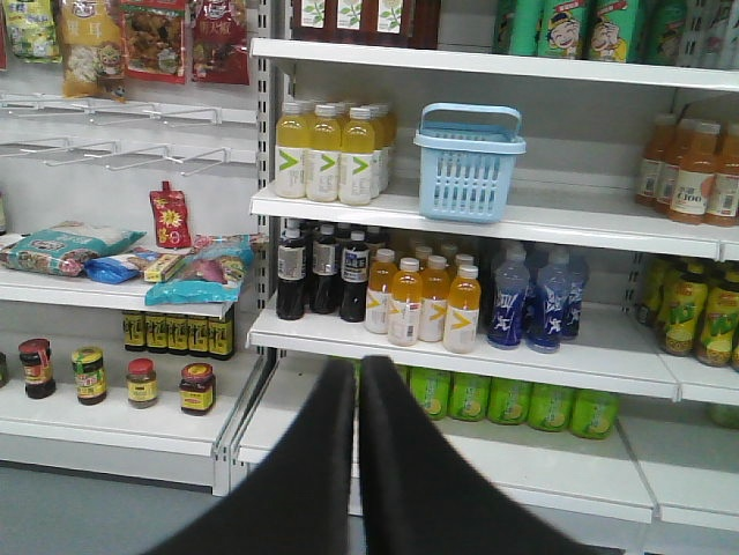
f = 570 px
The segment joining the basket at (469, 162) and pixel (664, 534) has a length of 2.9 ft.
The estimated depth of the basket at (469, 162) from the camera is 3.3 ft.
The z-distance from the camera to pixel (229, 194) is 4.9 ft.
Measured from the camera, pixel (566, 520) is 4.0 ft away.
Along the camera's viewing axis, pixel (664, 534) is 3.9 ft out.
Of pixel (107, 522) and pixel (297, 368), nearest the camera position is pixel (107, 522).
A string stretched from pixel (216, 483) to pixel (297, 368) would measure 1.2 ft.
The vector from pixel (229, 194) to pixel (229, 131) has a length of 0.5 ft.
